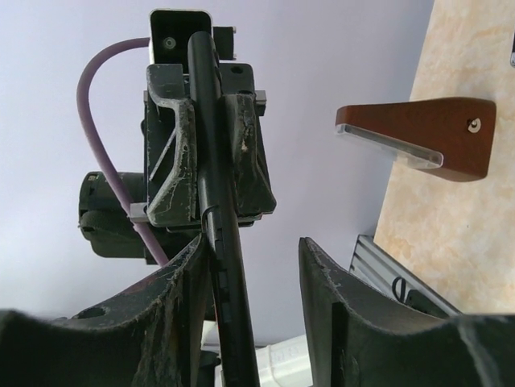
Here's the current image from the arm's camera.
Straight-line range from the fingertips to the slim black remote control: 3.4 cm.
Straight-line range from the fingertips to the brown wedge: 37.0 cm.
